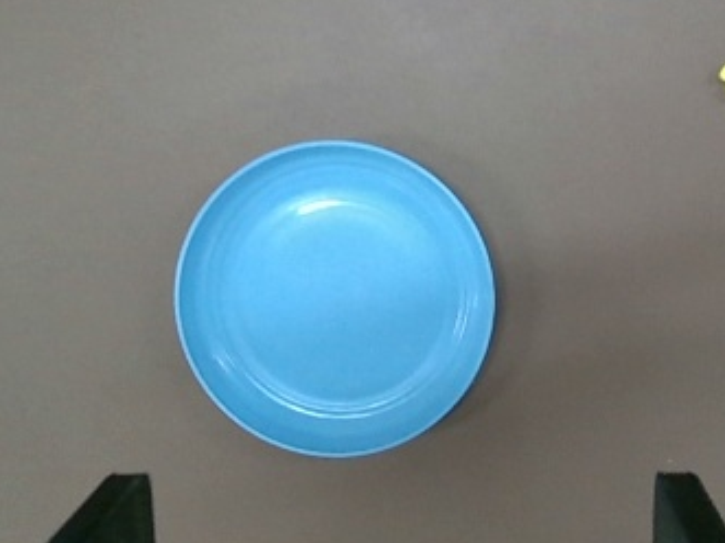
Q1. What's the distance to the blue plate @ 334,274 from the camera position? [cm]
A1. 53.9cm

Q2. Edge to edge, how wide is the blue plate @ 334,274? [cm]
A2. 19.8cm

